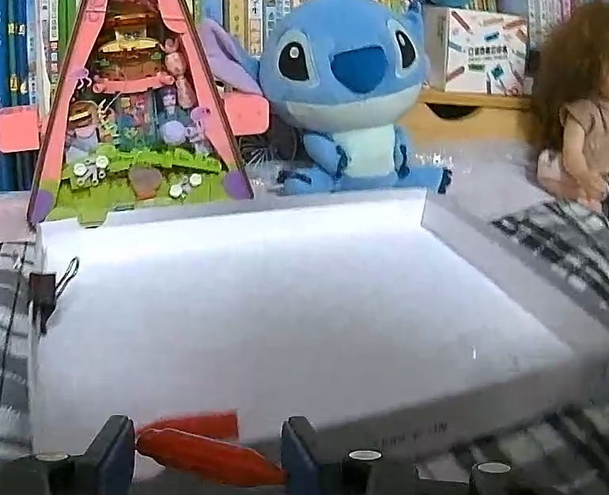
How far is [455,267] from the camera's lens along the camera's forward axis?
1.353ft

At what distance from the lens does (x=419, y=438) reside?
23.7 cm

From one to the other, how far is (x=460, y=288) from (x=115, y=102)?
0.295 meters

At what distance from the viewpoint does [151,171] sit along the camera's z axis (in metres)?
0.454

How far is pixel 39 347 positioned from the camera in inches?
11.06

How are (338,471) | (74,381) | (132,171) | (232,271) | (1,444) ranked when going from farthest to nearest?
(132,171) → (232,271) → (74,381) → (1,444) → (338,471)

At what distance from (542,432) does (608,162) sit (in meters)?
0.459

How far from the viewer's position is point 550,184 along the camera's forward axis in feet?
1.993

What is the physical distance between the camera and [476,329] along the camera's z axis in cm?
34.4

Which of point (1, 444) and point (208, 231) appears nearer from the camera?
point (1, 444)

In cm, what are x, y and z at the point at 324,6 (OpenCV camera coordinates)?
(2.2, -20.3, 47.2)

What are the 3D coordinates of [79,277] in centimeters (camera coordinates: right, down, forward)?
(-14.0, 1.8, 35.1)

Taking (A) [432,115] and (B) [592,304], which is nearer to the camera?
(B) [592,304]

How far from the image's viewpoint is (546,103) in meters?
0.628

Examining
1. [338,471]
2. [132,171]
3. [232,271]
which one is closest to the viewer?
[338,471]

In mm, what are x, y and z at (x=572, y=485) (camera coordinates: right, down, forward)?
(125, 104, 233)

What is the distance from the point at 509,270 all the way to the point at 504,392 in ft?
0.502

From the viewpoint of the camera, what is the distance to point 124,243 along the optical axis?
382 millimetres

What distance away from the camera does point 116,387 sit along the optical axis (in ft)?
0.869

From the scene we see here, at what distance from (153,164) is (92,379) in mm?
231

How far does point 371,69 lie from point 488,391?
30.3 centimetres

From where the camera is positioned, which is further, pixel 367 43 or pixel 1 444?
pixel 367 43

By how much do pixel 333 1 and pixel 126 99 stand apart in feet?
0.634
